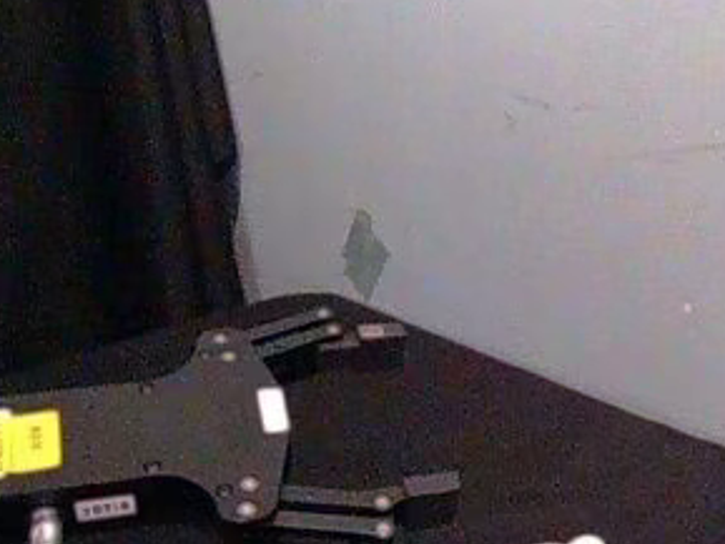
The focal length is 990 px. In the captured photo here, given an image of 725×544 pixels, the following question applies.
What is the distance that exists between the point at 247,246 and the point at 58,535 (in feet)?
2.335

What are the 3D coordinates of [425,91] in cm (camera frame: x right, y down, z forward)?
(4.6, -12.7, 70.0)

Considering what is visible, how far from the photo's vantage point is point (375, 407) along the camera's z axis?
0.648 meters

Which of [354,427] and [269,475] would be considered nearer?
[269,475]

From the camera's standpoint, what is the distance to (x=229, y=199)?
994 mm

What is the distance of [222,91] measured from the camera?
3.129 feet

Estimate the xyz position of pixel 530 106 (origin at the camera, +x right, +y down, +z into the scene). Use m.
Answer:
(0.105, -0.103, 0.610)

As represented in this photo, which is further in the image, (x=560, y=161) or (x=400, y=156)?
(x=400, y=156)

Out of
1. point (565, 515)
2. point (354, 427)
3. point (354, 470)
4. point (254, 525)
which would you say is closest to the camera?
point (254, 525)

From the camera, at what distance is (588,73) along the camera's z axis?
0.563m

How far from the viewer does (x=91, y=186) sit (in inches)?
38.00

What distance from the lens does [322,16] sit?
0.784 meters

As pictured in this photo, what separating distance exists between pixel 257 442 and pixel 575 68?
33.8 centimetres

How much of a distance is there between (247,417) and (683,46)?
1.017 ft

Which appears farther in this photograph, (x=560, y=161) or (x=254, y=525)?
(x=560, y=161)

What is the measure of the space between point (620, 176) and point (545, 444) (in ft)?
0.532

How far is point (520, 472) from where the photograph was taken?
53.8cm

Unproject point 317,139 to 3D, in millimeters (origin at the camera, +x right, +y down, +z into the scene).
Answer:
(-35, -111, 842)

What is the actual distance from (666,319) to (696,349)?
0.026 m

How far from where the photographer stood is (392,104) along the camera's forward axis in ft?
2.416

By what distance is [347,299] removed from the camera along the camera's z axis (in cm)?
86.4

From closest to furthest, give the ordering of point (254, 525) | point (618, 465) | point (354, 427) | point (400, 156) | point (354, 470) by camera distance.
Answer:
point (254, 525) → point (618, 465) → point (354, 470) → point (354, 427) → point (400, 156)
